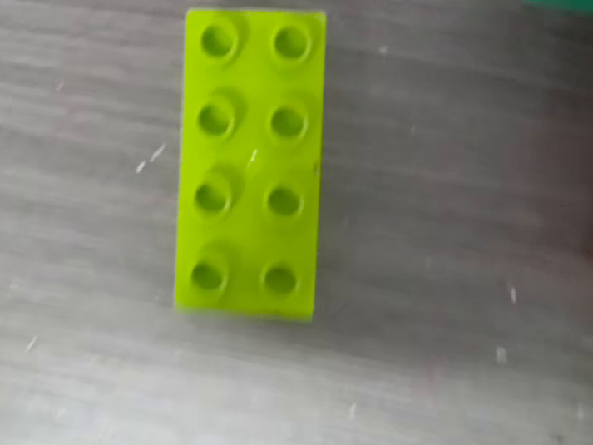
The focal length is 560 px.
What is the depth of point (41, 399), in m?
0.15
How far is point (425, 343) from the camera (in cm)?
14.4
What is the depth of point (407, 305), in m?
0.14
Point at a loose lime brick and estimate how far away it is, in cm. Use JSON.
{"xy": [251, 162], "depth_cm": 12.8}
